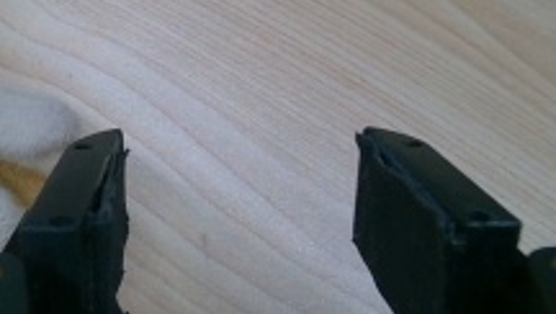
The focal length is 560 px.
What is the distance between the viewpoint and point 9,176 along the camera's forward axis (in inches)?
6.37

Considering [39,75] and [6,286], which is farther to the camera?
[39,75]

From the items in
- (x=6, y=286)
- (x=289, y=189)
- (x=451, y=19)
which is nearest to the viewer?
(x=6, y=286)

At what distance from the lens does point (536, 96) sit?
0.685 feet

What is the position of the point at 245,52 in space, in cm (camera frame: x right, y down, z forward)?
(-1.2, -3.8, 20.1)

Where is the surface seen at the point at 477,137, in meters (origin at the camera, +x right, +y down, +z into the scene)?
(0.065, -0.007, 0.198)

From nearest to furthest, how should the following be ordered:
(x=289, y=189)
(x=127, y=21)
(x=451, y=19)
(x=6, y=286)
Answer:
(x=6, y=286)
(x=289, y=189)
(x=127, y=21)
(x=451, y=19)

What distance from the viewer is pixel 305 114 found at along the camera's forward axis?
193 millimetres

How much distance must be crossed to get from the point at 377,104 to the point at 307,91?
0.02m

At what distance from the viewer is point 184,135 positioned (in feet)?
0.60

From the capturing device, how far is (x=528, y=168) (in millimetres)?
195

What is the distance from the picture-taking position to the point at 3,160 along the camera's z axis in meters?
0.16

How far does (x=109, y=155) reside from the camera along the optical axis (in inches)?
3.56

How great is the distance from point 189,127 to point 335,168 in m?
0.05

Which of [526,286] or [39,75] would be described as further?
[39,75]

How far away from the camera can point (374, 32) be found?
213 mm

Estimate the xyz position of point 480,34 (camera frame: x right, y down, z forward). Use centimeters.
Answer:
(7.4, -4.6, 21.9)

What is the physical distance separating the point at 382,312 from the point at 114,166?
104mm

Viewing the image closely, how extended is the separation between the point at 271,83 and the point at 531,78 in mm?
93

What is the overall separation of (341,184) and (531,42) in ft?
0.32

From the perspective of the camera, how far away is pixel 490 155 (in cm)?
19.5

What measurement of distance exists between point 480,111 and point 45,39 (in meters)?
0.15

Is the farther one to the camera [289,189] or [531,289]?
[289,189]
